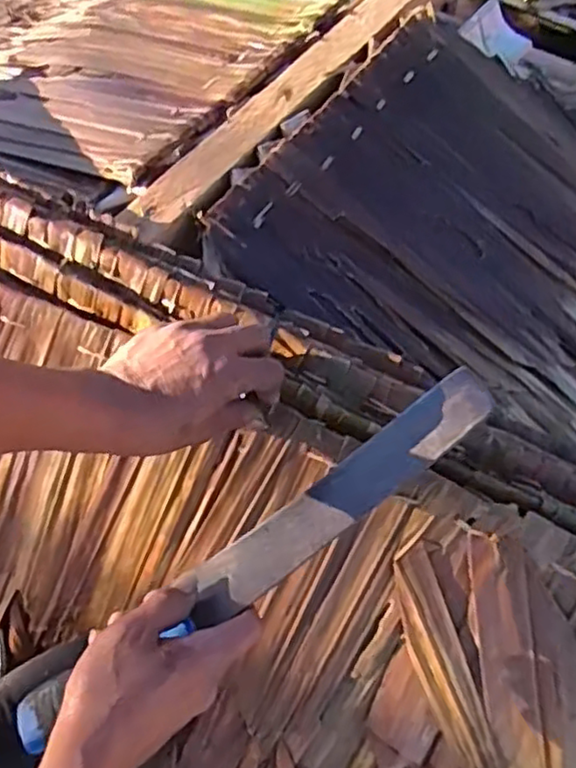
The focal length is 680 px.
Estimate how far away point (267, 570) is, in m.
0.422
